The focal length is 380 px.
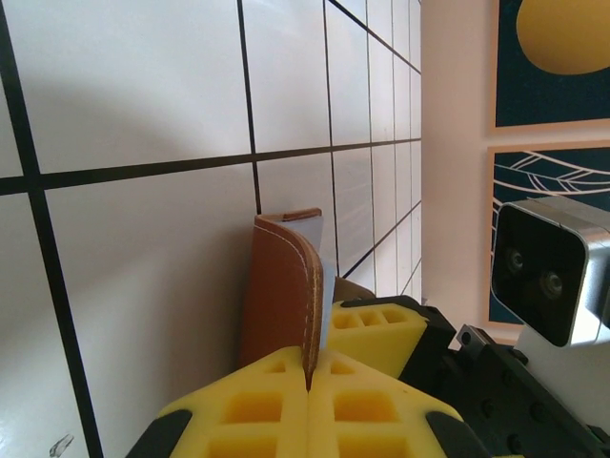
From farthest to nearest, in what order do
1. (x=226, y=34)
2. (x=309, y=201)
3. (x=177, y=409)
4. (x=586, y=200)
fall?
(x=586, y=200), (x=309, y=201), (x=226, y=34), (x=177, y=409)

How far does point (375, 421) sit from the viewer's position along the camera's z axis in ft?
0.24

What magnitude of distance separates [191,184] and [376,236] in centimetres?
27.0

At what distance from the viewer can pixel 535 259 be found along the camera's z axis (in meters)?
0.13

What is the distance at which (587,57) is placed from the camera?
0.56m

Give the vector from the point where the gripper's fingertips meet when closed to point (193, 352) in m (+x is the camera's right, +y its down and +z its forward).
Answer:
(-0.044, 0.013, 0.052)

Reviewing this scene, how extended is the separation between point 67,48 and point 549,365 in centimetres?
18.5

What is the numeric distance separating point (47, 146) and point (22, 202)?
1.6 cm

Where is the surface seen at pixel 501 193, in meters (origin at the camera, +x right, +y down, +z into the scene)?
(0.338, -0.065, 0.638)

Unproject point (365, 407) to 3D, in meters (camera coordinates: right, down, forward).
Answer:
(0.012, 0.034, 0.072)

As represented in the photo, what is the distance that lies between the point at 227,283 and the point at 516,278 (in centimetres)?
11.4

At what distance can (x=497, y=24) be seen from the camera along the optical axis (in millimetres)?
589

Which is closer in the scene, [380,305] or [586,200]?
[380,305]

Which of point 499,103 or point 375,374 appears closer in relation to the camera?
point 375,374

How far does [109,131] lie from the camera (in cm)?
11.1

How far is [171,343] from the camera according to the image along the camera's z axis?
0.445 feet

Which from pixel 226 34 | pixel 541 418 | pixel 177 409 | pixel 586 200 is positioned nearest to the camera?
pixel 177 409

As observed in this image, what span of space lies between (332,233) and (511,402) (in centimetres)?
16.0

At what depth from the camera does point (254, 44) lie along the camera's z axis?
17.6 centimetres

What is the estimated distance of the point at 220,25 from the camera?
0.504ft

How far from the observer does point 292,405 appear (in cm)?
6.6

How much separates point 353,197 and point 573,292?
0.693ft

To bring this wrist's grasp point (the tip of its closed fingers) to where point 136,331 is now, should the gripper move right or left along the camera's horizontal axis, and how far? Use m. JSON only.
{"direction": "left", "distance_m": 0.056}

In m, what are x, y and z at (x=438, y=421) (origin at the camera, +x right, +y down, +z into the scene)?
(0.022, 0.031, 0.060)

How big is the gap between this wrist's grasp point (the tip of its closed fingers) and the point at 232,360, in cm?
8.6

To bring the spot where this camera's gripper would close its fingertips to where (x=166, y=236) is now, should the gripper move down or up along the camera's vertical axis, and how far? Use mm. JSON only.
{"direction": "up", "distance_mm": 32}

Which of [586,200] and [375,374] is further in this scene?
[586,200]
